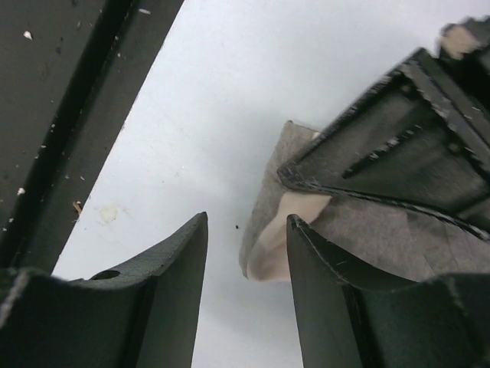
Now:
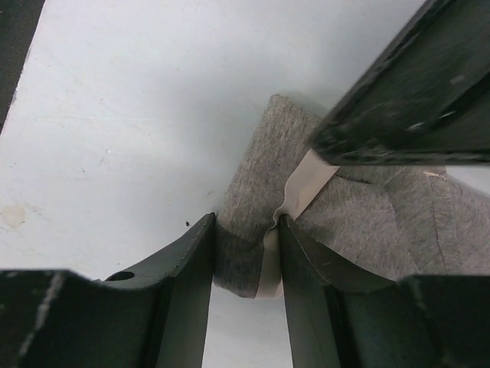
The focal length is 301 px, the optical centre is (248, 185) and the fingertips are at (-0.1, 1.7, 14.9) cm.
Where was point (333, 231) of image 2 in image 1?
[356, 236]
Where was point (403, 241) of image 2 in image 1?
[418, 247]
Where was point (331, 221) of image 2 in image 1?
[355, 229]
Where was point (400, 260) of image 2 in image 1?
[416, 263]
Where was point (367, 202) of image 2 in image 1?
[384, 208]
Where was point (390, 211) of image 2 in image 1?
[403, 216]
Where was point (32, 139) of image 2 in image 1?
[130, 156]
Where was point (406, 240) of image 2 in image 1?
[421, 246]
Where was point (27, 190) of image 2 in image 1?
[121, 194]
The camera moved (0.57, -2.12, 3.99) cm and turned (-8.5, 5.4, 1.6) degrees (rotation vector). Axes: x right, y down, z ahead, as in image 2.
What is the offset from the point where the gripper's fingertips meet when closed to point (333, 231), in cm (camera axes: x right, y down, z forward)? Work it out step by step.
In image 1: (356, 236)
Lens distortion: small
Without the rotation = (356, 236) rotated by (8.5, -5.4, -1.6) degrees = (324, 188)
Shift in y = 188 - 231 = -43 px
Pixels from centre = 188 - 185 = 3 px
Depth = (focal length * move down - pixels from centre * move ahead) / shift = (301 * (-2.12) - 3 * 3.99) / (-43) = (-638.12 - 11.97) / (-43) = -650.09 / (-43) = 15.1 cm
Right of the camera = (x - centre x) * depth / focal length = (333 - 248) * 15.1 / 301 = 4.3 cm
Down from the camera = (y - centre y) * depth / focal length = (231 - 185) * 15.1 / 301 = 2.3 cm
Offset = (right, down, depth) - fingertips = (4.3, 2.3, 15.1) - (-0.1, 1.7, 14.9) = (4.4, 0.6, 0.2) cm
Would the fingertips close on that exact spot? maybe
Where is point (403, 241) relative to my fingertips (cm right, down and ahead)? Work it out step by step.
In image 1: (418, 247)
Lens distortion: small
Without the rotation = (418, 247) rotated by (8.5, -5.4, -1.6) degrees = (381, 196)
Shift in y = 196 - 241 = -45 px
Pixels from centre = 196 - 185 = 11 px
Depth = (focal length * move down - pixels from centre * move ahead) / shift = (301 * (-2.12) - 11 * 3.99) / (-45) = (-638.12 - 43.89) / (-45) = -682.01 / (-45) = 15.2 cm
Right of the camera = (x - centre x) * depth / focal length = (403 - 248) * 15.2 / 301 = 7.8 cm
Down from the camera = (y - centre y) * depth / focal length = (241 - 185) * 15.2 / 301 = 2.8 cm
Offset = (right, down, depth) - fingertips = (7.8, 2.8, 15.2) - (-0.1, 1.7, 14.9) = (7.9, 1.1, 0.3) cm
Would the fingertips close on that exact spot? no
